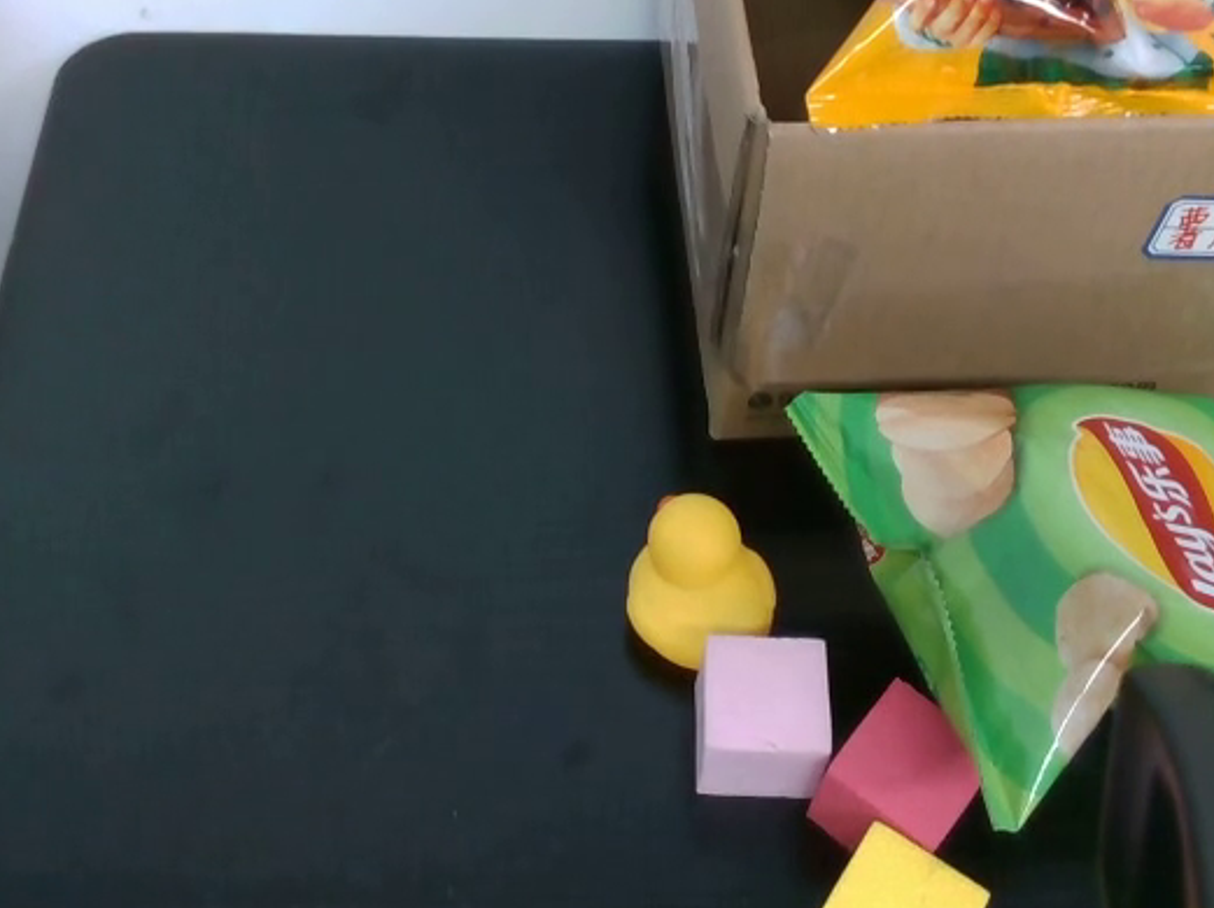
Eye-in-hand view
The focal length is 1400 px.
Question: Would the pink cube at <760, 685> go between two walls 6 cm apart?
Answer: Yes

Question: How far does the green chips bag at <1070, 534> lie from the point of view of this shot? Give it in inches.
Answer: 15.1 in from the camera.

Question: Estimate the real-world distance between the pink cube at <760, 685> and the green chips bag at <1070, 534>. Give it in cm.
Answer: Close to 9.9 cm.

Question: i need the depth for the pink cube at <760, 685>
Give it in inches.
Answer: I'd say 16.2 in.

